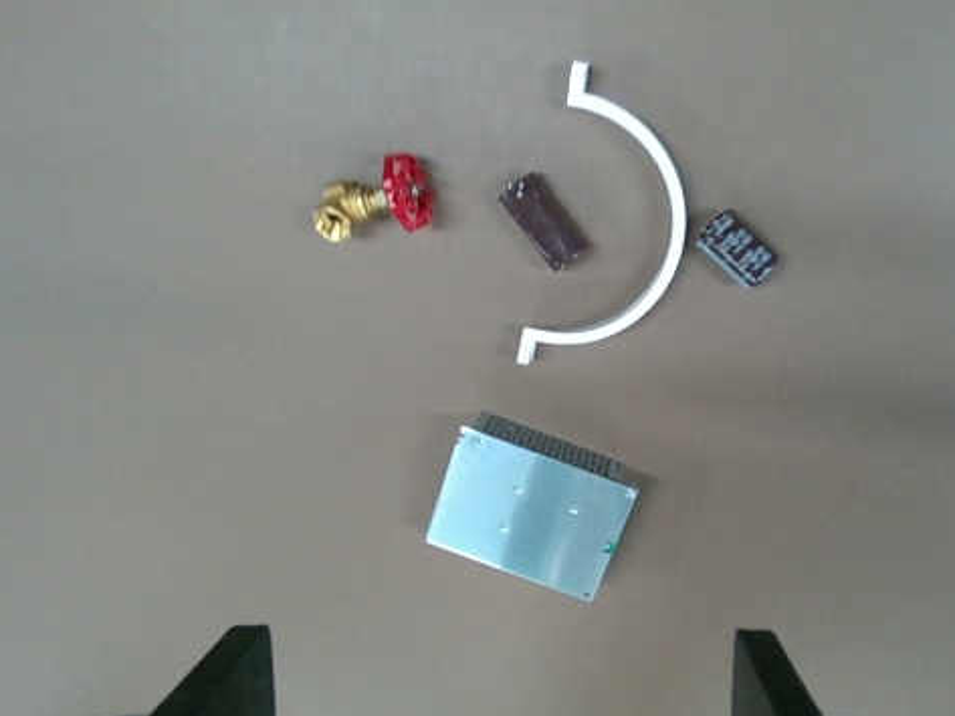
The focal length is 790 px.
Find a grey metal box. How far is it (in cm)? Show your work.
Position in the image: (534, 507)
Opposite edges: (446, 473), (618, 537)
Apparent size = √((618 - 446)² + (537 - 473)²) = 184 px
Physical size ≈ 12.9 cm
Distance = focal length × physical size / apparent size = 790 × 12.9 / 184 = 55.4 cm
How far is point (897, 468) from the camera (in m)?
0.551
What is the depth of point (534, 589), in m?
0.614
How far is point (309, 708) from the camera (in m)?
0.675
